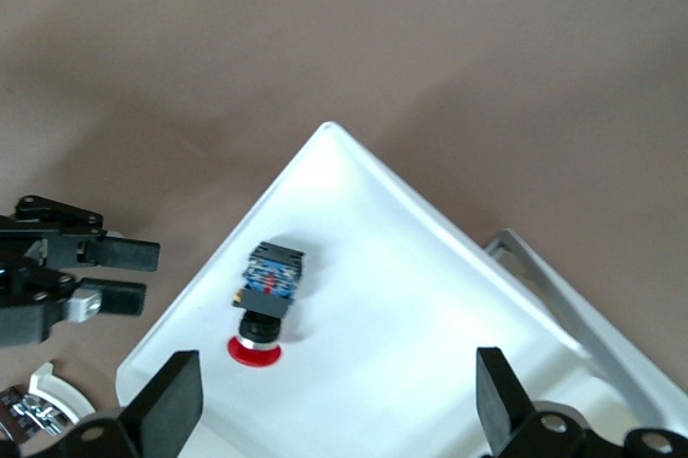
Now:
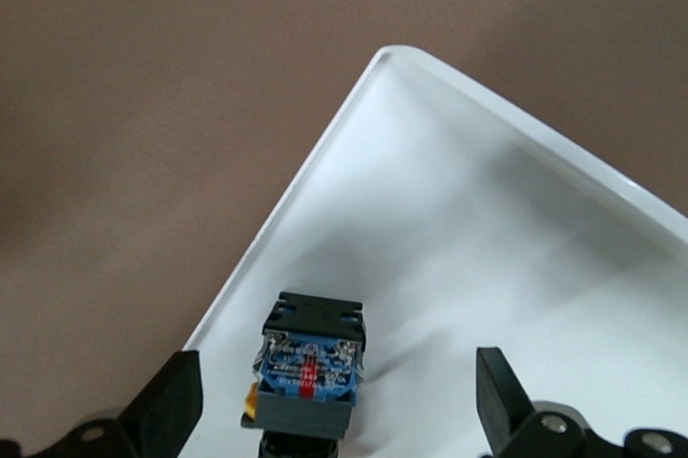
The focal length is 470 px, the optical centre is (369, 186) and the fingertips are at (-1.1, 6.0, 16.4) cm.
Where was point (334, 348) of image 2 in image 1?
[284, 270]
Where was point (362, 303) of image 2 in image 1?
[304, 253]
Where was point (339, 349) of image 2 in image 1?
[286, 271]
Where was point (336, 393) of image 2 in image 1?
[282, 293]
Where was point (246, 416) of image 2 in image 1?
[235, 301]
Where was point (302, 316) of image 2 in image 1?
[270, 253]
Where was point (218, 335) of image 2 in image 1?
[225, 260]
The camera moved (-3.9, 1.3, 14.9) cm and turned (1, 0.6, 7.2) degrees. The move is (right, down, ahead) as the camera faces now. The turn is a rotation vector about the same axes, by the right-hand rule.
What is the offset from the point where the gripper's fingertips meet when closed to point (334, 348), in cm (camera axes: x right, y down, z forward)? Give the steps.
Match in image 1: (284, 270)
Lens distortion: small
With the camera's turn undone = (284, 270) rotated by (-1, -0.6, -7.2) degrees = (290, 289)
Disparity in y = 289 − 348 = -59 px
Pixels from centre = 289 − 186 = 103 px
Depth = (focal length × move down − pixels from centre × move ahead) / disparity = (470 × 1.3 − 103 × 14.9) / (-59) = (611 − 1534.7) / (-59) = -923.7 / (-59) = 15.7 cm
Right of the camera = (x − centre x) × depth / focal length = (334 − 369) × 15.7 / 470 = -1.2 cm
Down from the camera = (y − centre y) × depth / focal length = (348 − 186) × 15.7 / 470 = 5.4 cm
Offset = (right, down, depth) − fingertips = (-1.2, 5.4, 15.7) − (-1.1, 6.0, 16.4) = (-0.1, -0.6, -0.7) cm
If I closed now, would that point be between the fingertips? yes
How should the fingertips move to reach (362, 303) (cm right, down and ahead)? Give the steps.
Match in image 1: (304, 253)
Lens distortion: small
With the camera's turn undone = (304, 253) rotated by (-1, -0.6, -7.2) degrees = (308, 269)
Disparity in x = 308 − 362 = -54 px
Pixels from centre = 308 − 369 = -61 px
Depth = (focal length × move right − pixels from centre × move ahead) / disparity = (470 × (-3.9) − (-61) × 14.9) / (-54) = (-1833 − (-908.9)) / (-54) = -924.1 / (-54) = 17.1 cm
Right of the camera = (x − centre x) × depth / focal length = (362 − 369) × 17.1 / 470 = -0.3 cm
Down from the camera = (y − centre y) × depth / focal length = (303 − 186) × 17.1 / 470 = 4.3 cm
Offset = (right, down, depth) − fingertips = (-0.3, 4.3, 17.1) − (-1.1, 6.0, 16.4) = (0.8, -1.7, 0.7) cm
If I closed now, would that point be between the fingertips? maybe
